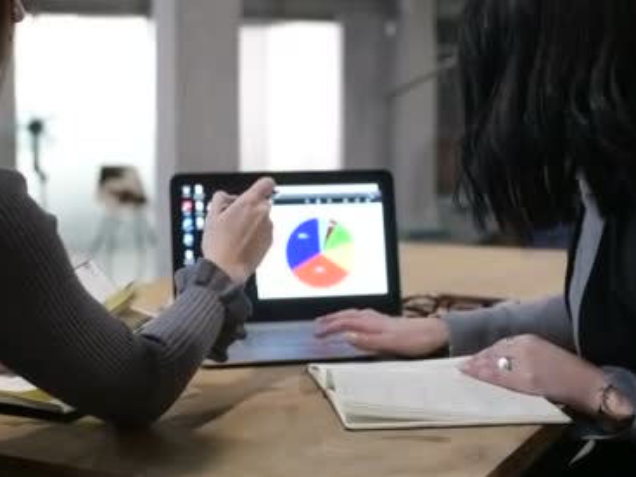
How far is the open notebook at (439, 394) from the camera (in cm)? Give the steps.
Opposite edges: (308, 368), (570, 420)
Real span ≈ 30.2 cm
Span in pixels = √((570 - 308)² + (420 - 368)²) = 267 px
Focal length ≈ 1140 px
Distance from the camera = focal length × real span / span in pixels = 1140 × 30.2 / 267 = 128.9 cm
